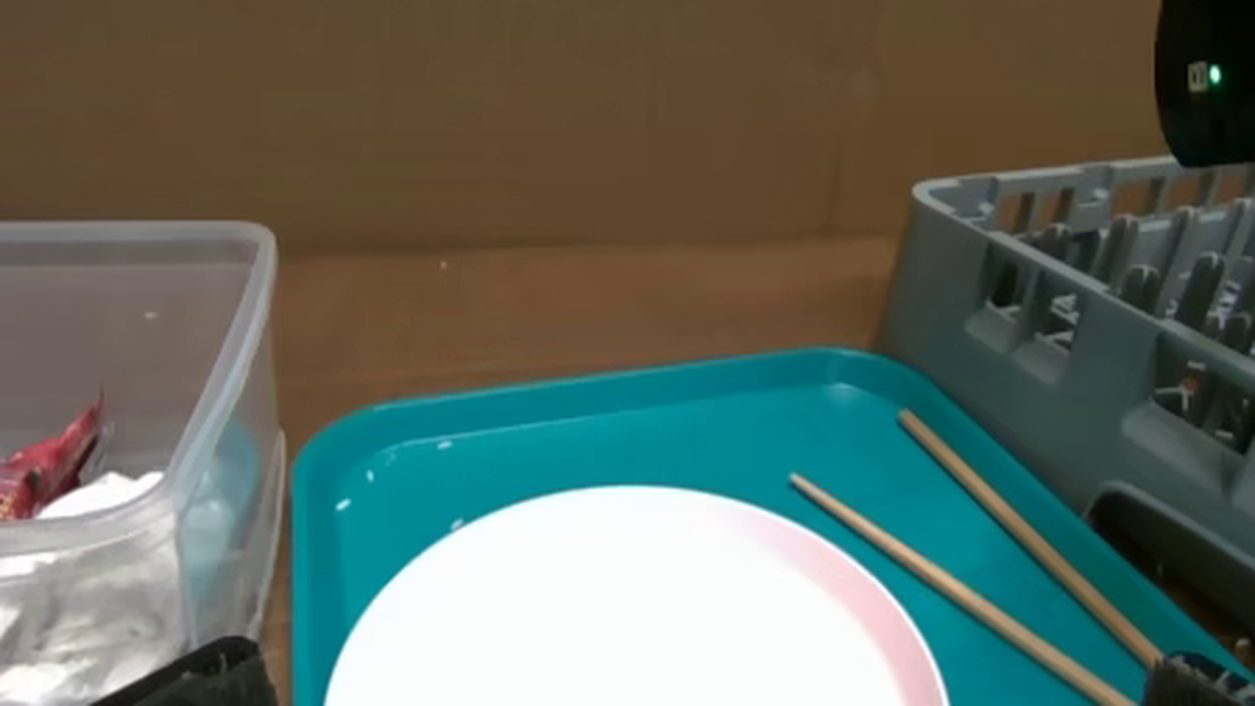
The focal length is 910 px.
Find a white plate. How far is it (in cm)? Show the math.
Pixel: (637, 687)
Edge pixels: (333, 678), (941, 678)
Size in pixels = 941 - 333 = 608 px
Physical size ≈ 18.7 cm
Distance from the camera = focal length · physical size / size in pixels = 910 · 18.7 / 608 = 28.0 cm
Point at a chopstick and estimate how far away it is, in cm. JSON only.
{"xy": [935, 576], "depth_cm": 35.4}
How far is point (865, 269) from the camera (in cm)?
63.0
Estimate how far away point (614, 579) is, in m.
0.338
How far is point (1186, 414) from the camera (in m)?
0.364
